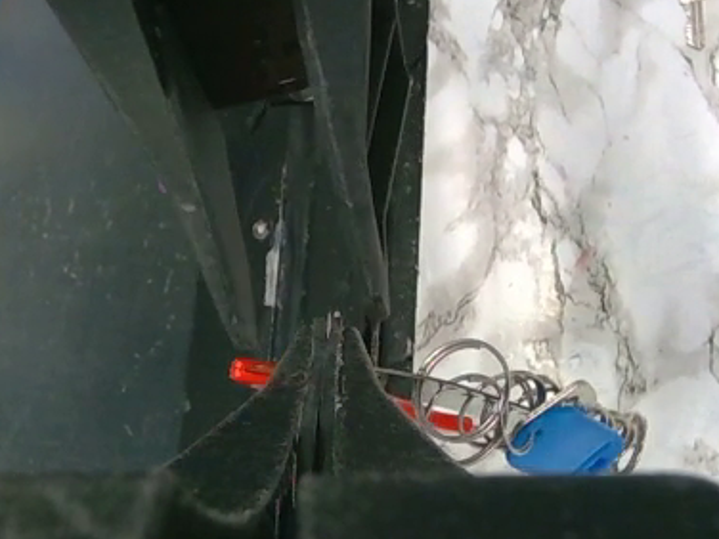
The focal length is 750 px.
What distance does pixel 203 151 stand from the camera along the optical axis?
17.9cm

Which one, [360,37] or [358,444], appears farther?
[360,37]

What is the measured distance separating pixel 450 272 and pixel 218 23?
24.1 centimetres

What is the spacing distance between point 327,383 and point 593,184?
0.30 m

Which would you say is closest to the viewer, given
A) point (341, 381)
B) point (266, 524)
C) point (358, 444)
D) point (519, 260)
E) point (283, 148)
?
point (266, 524)

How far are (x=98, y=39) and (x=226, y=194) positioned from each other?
0.160ft

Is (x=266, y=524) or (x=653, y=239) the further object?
(x=653, y=239)

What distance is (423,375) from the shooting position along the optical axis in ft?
1.29

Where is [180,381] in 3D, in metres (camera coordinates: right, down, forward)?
(-0.112, 0.070, 0.475)

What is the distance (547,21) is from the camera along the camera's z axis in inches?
16.29

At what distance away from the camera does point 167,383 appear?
0.48 metres

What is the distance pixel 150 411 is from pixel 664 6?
383 mm

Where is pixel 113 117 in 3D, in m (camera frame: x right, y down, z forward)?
(-0.188, -0.117, 0.571)

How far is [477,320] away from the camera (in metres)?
0.39

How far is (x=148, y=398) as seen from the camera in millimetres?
486

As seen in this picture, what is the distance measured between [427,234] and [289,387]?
0.31 m

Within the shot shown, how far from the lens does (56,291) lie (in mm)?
554

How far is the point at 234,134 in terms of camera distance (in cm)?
50.5

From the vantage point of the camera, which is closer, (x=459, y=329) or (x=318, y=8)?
(x=318, y=8)

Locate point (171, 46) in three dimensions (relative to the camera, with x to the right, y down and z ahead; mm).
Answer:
(-44, -52, 174)

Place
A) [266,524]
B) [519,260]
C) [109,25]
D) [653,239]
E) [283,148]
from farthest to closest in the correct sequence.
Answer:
[283,148] → [519,260] → [653,239] → [109,25] → [266,524]

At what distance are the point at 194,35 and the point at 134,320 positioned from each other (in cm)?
35.0

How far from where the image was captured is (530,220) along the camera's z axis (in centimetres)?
39.0
